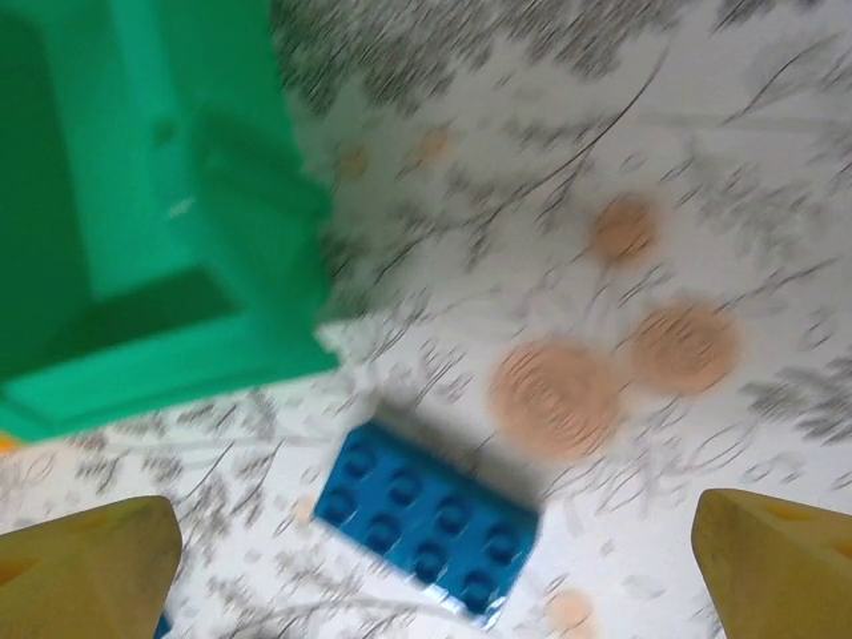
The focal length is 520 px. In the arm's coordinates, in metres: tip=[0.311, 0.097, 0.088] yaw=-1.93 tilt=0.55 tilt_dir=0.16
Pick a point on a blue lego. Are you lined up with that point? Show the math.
Blue lego: at (427, 535)
Spot straight below the gripper: (503, 437)
Offset right in the picture ≈ -0.020 m
Offset up in the picture ≈ -0.027 m
Picture right, in the arm's axes = (cos(yaw), sin(yaw)) = (cos(-1.93), sin(-1.93)) = (-0.352, -0.936)
Picture up, in the arm's axes = (-sin(yaw), cos(yaw)) = (0.936, -0.352)
Move = offset right · picture right + offset up · picture up = -0.020 · (-0.352, -0.936) + (-0.027) · (0.936, -0.352) = (-0.018, 0.028) m
Target = tip + move = (0.311, 0.097) + (-0.018, 0.028) = (0.293, 0.125) m
Distance to move = √((-0.018)² + 0.028²) = 0.033 m
Lined up (within 0.02 m)? 0.033 ≥ 0.02, so no
